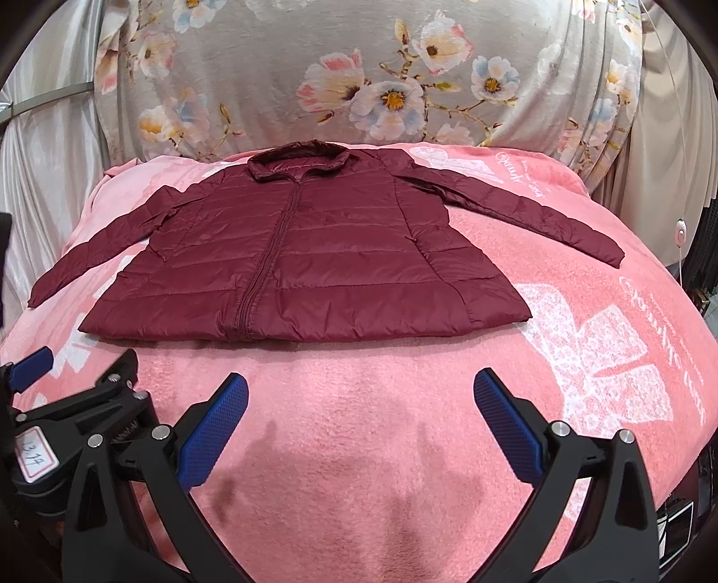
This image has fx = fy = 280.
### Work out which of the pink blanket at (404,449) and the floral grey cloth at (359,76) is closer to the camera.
the pink blanket

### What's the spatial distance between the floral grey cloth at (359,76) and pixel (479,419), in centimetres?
approx. 75.9cm

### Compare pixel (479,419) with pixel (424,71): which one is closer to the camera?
pixel (479,419)

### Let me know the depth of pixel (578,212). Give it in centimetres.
approx. 50.1cm

